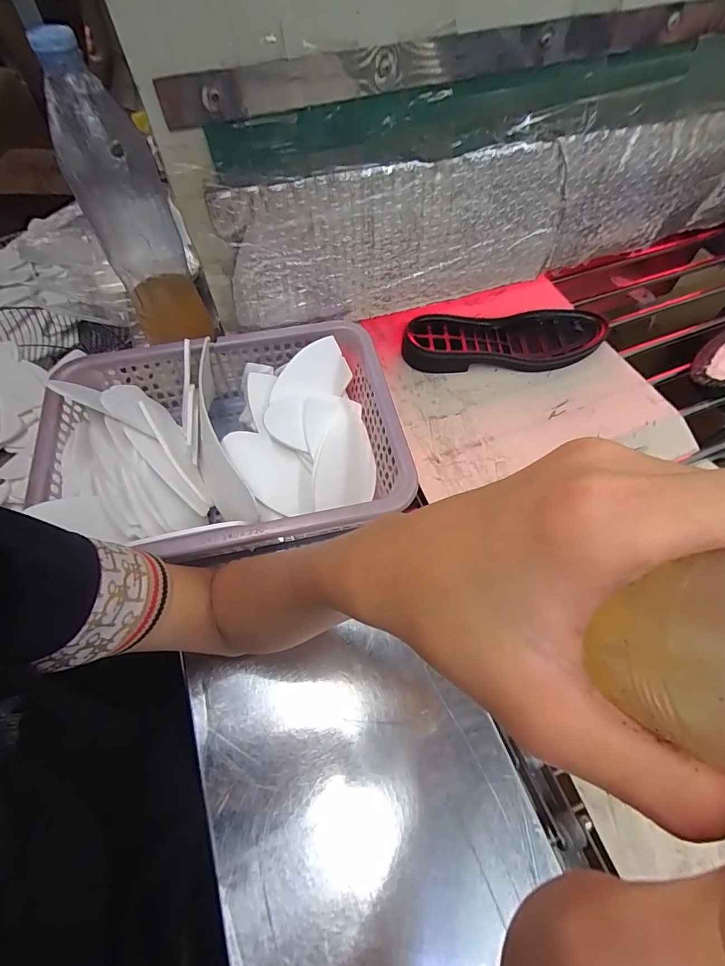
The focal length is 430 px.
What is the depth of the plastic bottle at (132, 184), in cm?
43.4
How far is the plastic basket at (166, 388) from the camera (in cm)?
43.4
